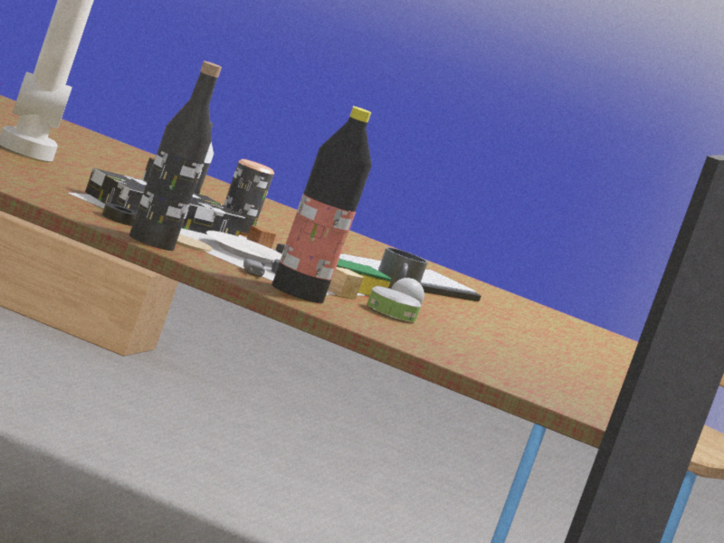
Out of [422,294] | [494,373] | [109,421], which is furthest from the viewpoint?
[109,421]

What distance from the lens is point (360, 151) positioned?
171.76 inches

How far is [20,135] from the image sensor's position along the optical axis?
15.948 feet

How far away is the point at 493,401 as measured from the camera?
420.3 cm

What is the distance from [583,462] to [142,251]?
11.531 ft

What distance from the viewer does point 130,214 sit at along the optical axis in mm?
4506

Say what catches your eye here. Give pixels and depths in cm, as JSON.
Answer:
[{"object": "block", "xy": [345, 283], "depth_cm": 454.4}]

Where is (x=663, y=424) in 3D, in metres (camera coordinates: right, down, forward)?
(0.506, 0.257, 4.650)

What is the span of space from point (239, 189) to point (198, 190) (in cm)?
7.3

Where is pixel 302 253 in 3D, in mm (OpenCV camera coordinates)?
(-93, -28, 4373)

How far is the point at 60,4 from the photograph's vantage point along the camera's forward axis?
4.835 meters

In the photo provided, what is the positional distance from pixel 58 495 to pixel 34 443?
357 millimetres

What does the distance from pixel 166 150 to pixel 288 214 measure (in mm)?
979

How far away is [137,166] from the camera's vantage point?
5.268m

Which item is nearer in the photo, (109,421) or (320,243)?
(320,243)

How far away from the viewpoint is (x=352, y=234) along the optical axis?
5375 mm

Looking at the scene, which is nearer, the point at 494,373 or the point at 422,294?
the point at 494,373

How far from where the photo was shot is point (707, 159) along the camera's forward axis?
161.05 inches
